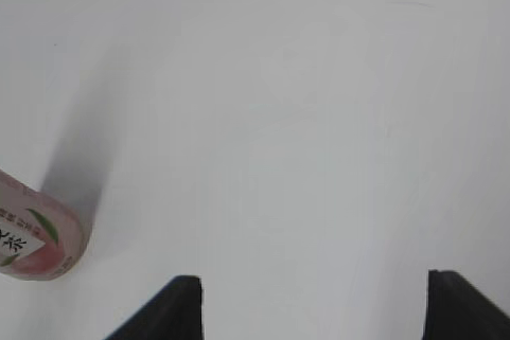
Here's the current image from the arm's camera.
Measured from the fingertips, the bottle is 29.0 cm away.
